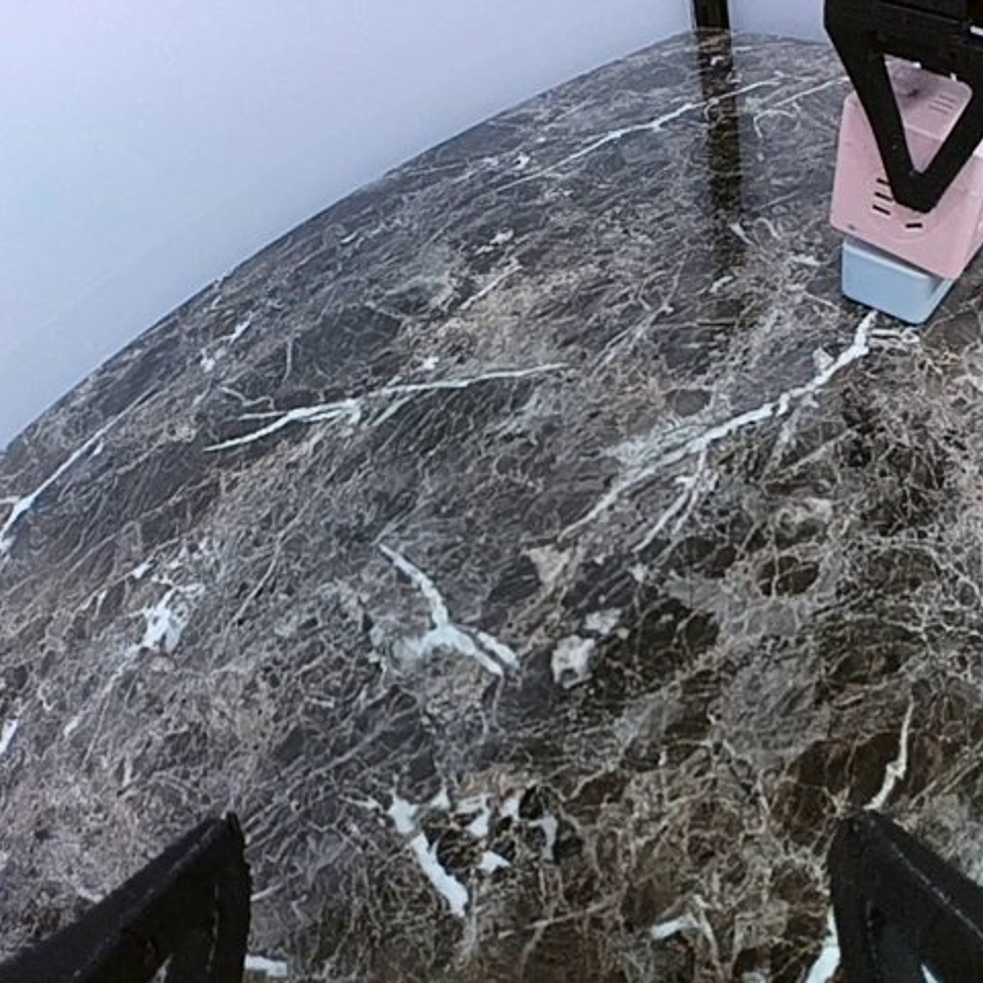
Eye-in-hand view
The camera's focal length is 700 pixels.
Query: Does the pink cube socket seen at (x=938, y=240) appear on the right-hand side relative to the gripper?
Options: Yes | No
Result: Yes
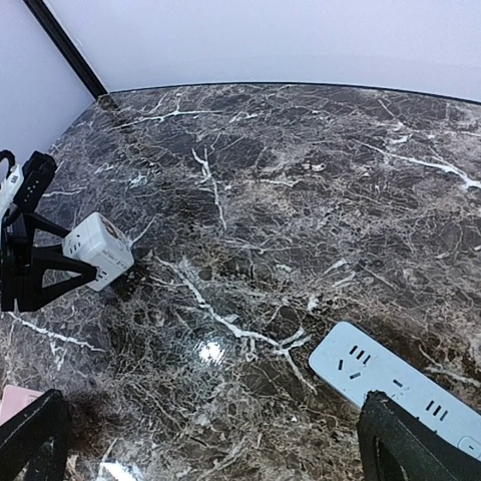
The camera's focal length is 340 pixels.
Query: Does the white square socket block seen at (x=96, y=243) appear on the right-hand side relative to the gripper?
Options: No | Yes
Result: No
